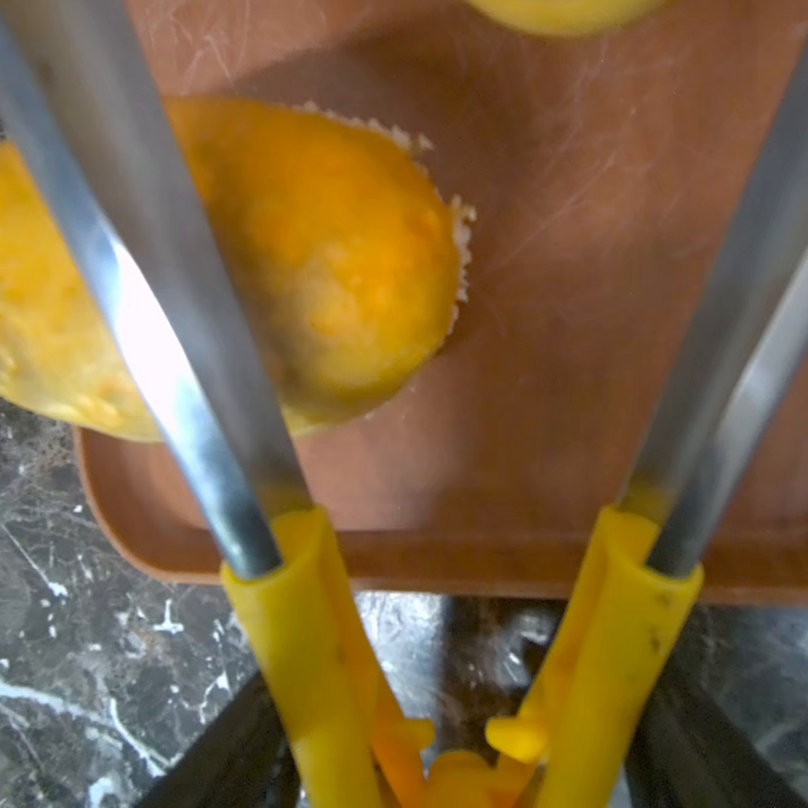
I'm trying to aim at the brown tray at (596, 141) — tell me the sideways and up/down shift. Right 1.0 inches, up 3.4 inches.
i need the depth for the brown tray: 3.8 inches.
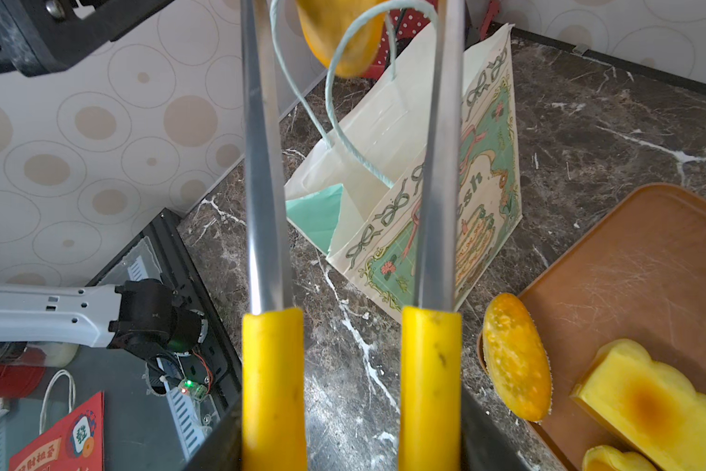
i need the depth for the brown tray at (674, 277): 13.6 inches.
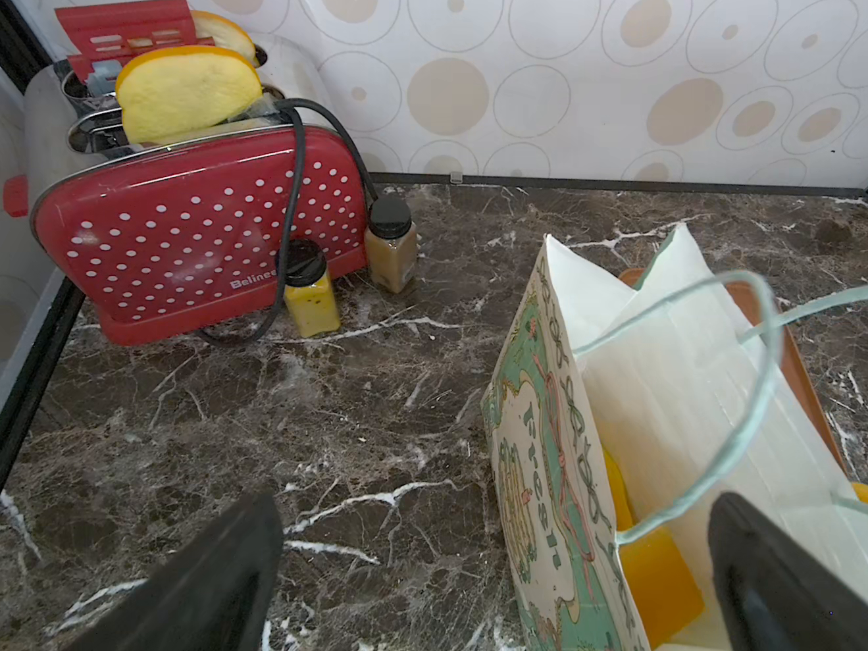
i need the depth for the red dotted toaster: 13.7 inches.
